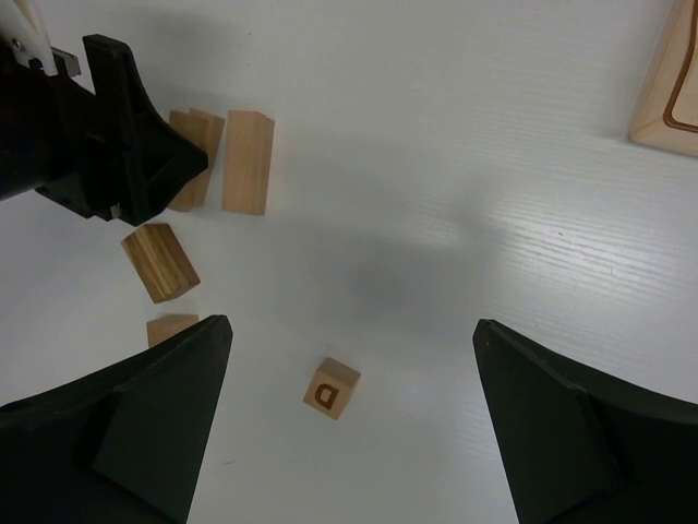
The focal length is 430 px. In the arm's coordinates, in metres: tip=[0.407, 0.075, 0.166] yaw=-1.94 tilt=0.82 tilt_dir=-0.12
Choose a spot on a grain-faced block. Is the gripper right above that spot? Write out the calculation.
Grain-faced block: pixel (331, 390)
Where the gripper would land: (412, 281)
Error right in the picture ≈ -0.057 m
Error up in the picture ≈ -0.080 m
Picture right, in the arm's axes = (cos(yaw), sin(yaw)) = (cos(-1.94), sin(-1.94)) = (-0.361, -0.933)
Picture up, in the arm's axes = (-sin(yaw), cos(yaw)) = (0.933, -0.361)
Move = error right × picture right + error up × picture up = -0.057 × (-0.361, -0.933) + (-0.080) × (0.933, -0.361) = (-0.054, 0.082) m
New position = tip + move = (0.407, 0.075) + (-0.054, 0.082) = (0.353, 0.157) m
Distance to move = √((-0.054)² + 0.082²) = 0.098 m
Lined up (within 0.02 m)? 0.098 ≥ 0.02, so no
